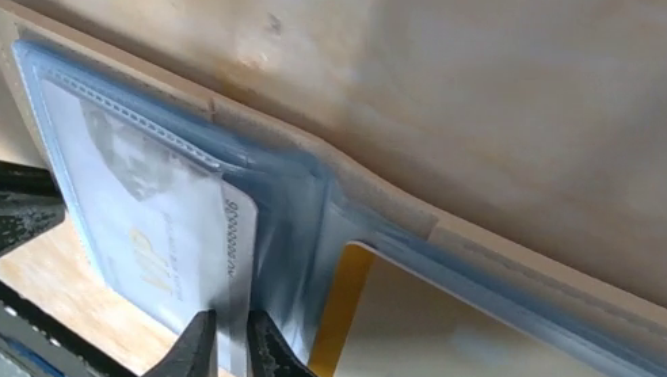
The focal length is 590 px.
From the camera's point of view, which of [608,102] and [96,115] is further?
[96,115]

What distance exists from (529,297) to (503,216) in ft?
0.05

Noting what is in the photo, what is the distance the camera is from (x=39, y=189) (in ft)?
0.51

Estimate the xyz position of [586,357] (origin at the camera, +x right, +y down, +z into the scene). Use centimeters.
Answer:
(4.1, 2.8, 10.0)

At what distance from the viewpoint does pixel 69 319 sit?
264mm

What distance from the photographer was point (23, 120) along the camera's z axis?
0.491 feet

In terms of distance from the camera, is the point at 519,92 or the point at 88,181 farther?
the point at 88,181

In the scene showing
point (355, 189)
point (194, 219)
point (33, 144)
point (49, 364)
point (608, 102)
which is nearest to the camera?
point (608, 102)

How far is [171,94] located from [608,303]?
7.9 cm

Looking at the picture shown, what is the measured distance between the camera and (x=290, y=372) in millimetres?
98

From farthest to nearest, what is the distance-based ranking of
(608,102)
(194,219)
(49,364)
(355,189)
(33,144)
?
(49,364) > (33,144) > (194,219) > (355,189) > (608,102)

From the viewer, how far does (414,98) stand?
8.8 centimetres

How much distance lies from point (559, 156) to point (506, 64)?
1.5 cm

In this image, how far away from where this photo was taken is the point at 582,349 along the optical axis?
0.324 ft

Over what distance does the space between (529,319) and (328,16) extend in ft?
0.19

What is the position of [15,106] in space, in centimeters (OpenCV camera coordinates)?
(-8.5, -2.2, 14.8)

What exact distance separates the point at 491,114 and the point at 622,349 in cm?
4.5

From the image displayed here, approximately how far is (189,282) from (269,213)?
0.144ft

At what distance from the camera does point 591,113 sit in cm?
7.7

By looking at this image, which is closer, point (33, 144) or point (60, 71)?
point (60, 71)

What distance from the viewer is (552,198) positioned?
0.289ft

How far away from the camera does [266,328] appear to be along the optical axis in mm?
122

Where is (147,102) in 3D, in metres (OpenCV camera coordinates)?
(-0.035, -0.016, 0.108)
